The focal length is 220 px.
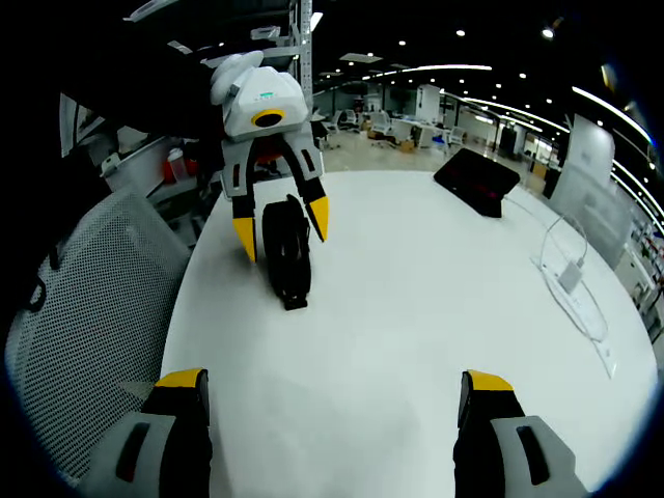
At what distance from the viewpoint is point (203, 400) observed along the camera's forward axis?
7.5cm

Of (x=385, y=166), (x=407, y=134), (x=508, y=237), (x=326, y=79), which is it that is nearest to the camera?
(x=508, y=237)

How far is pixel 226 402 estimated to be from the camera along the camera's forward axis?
14.3cm

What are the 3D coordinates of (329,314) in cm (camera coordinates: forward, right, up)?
(21.8, -0.5, -5.2)

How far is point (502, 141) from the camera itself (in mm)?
3675

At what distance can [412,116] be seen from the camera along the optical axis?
404.6 cm

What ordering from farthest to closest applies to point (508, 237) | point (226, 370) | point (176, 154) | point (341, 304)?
1. point (176, 154)
2. point (508, 237)
3. point (341, 304)
4. point (226, 370)

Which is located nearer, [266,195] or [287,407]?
[287,407]

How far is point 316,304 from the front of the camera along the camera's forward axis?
0.228 meters

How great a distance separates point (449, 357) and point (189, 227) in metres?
1.546

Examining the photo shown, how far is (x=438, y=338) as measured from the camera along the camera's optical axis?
193mm

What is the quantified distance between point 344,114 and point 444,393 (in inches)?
211.67

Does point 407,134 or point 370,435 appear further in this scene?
point 407,134

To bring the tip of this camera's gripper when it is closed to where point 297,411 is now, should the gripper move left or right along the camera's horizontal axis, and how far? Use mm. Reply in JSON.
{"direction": "left", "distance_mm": 33}

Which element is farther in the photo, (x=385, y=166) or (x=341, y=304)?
(x=385, y=166)

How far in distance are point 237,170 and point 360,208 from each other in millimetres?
245

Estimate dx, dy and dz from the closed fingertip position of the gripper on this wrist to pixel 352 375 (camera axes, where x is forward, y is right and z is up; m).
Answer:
(0.045, 0.012, -0.033)

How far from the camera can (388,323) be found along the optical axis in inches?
8.26

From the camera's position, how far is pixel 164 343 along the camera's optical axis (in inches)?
7.89

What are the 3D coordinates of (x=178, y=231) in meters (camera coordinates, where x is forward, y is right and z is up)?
(1.216, -1.053, 0.218)

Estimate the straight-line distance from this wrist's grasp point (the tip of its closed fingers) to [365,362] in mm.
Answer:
63

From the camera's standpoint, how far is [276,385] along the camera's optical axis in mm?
161

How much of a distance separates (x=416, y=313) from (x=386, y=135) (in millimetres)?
4180

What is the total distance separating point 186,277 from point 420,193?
0.487m

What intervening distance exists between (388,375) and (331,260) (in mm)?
159

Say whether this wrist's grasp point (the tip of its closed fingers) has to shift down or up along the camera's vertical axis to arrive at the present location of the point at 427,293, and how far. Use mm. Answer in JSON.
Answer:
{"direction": "up", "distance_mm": 28}

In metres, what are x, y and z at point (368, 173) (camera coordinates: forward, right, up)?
(0.549, 0.093, 0.241)
